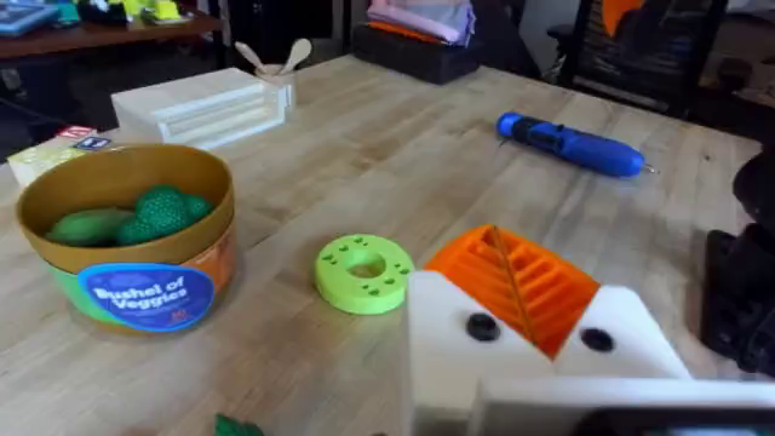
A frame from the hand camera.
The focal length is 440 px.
What's the actual width across the blue screwdriver at (569, 143)?
About 47 mm
i need the depth for the blue screwdriver at (569, 143)
About 620 mm
longest dimension the blue screwdriver at (569, 143)
About 212 mm
